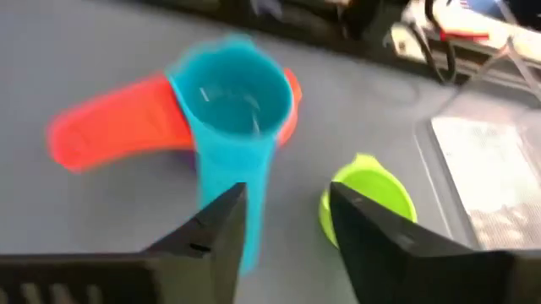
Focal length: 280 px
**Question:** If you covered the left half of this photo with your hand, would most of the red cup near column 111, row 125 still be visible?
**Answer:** no

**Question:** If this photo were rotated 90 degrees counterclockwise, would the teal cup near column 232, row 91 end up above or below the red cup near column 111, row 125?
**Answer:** above

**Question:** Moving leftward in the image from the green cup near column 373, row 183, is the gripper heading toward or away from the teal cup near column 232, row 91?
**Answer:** toward

